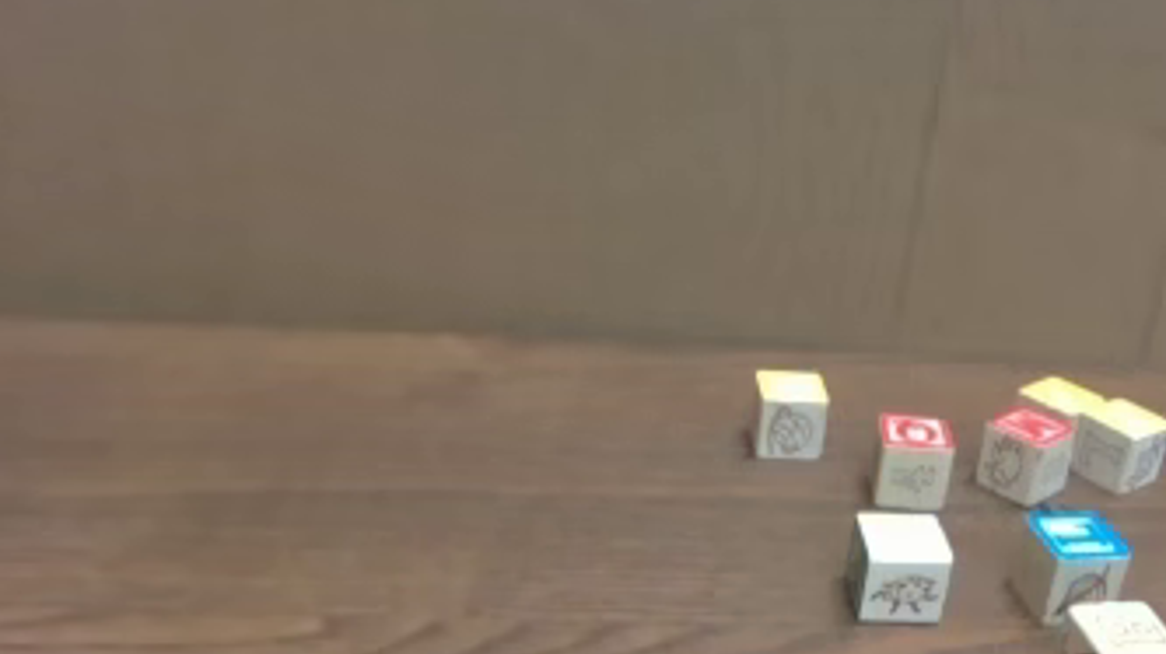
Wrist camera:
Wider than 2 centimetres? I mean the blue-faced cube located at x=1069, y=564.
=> yes
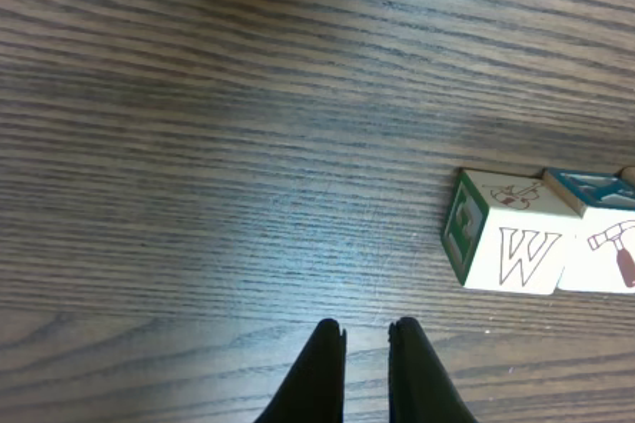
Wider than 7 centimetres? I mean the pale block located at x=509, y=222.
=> no
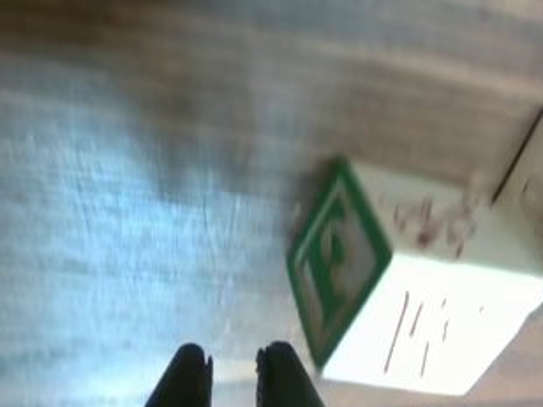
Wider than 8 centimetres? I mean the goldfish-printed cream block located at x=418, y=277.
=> no
